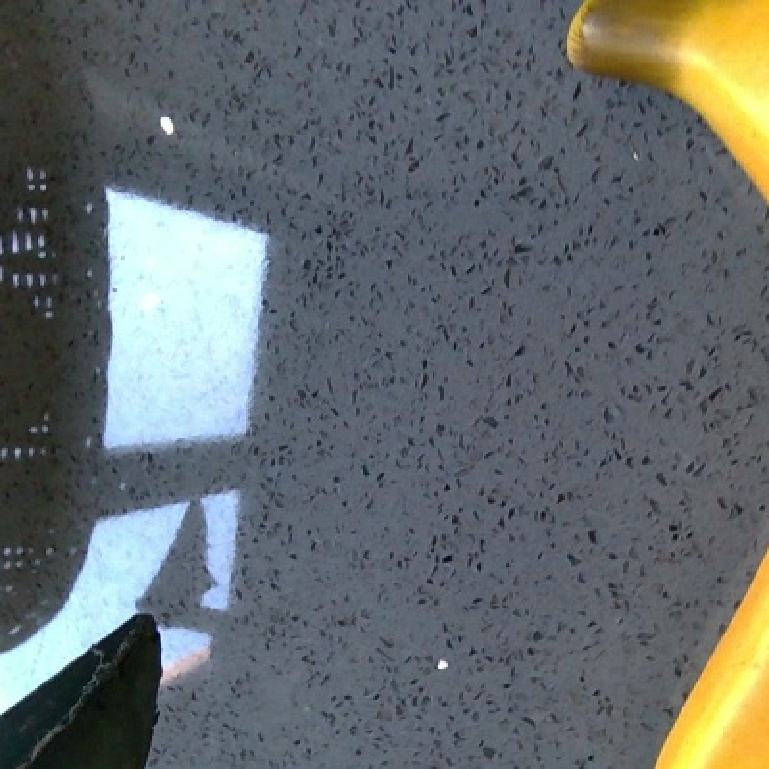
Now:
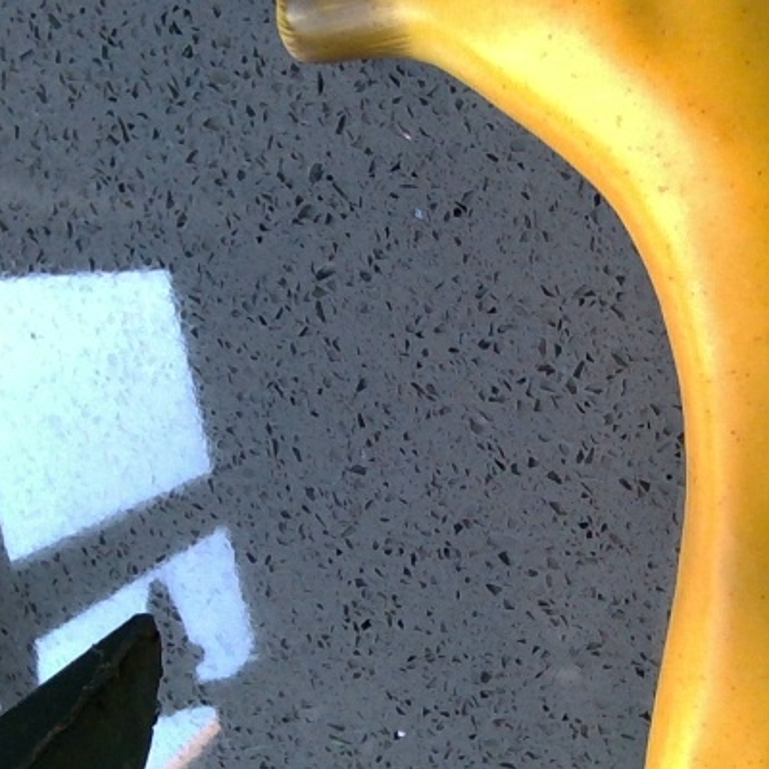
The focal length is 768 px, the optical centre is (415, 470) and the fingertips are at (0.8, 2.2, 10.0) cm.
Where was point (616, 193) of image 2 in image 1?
out of view
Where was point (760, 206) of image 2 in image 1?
out of view
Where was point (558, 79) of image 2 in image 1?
out of view
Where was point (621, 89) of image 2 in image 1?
out of view
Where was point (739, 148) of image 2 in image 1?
out of view
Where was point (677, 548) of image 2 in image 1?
[750, 570]
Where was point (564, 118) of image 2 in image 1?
out of view
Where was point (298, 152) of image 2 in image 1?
[537, 142]
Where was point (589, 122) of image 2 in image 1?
out of view
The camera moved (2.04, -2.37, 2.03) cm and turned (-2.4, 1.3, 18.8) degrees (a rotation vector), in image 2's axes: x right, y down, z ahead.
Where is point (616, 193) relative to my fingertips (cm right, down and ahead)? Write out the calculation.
In image 1: out of view, so can't triangulate
Depth by eye ≈ 11.1 cm
Right of the camera = (x - centre x) × depth / focal length = (616 - 415) × 11.1 / 768 = 2.9 cm
Down from the camera = (y - centre y) × depth / focal length = (193 - 470) × 11.1 / 768 = -4.0 cm
From the fingertips = (right, down, depth) - fingertips = (2.9, -4.0, 11.1) - (0.8, 2.2, 10.0) = (2.1, -6.2, 1.1) cm
Would closing now pinch that exact spot? no
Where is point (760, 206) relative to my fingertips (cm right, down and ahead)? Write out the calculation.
In image 1: out of view, so can't triangulate
Depth by eye ≈ 9.7 cm
Right of the camera = (x - centre x) × depth / focal length = (760 - 415) × 9.7 / 768 = 4.4 cm
Down from the camera = (y - centre y) × depth / focal length = (206 - 470) × 9.7 / 768 = -3.3 cm
From the fingertips = (right, down, depth) - fingertips = (4.4, -3.3, 9.7) - (0.8, 2.2, 10.0) = (3.6, -5.5, -0.3) cm
Would closing now pinch that exact spot? no
